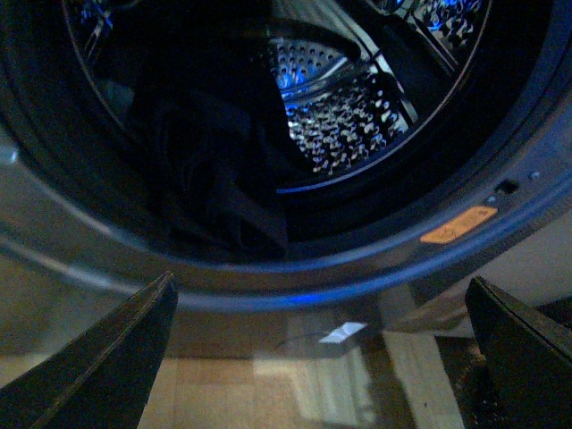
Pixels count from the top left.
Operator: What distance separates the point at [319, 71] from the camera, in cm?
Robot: 70.8cm.
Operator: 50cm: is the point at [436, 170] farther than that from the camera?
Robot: No.
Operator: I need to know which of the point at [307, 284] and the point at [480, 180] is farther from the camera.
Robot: The point at [307, 284].
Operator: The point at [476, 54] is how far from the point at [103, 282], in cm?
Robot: 38.9cm.
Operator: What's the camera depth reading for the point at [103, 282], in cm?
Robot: 32.5cm.
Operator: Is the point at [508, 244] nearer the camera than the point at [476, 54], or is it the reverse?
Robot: The point at [476, 54].
